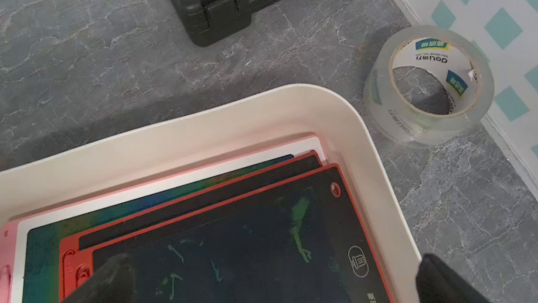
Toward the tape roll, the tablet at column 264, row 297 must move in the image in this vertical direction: up.
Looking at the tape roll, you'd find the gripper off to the left in this shot.
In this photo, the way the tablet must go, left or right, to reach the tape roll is right.
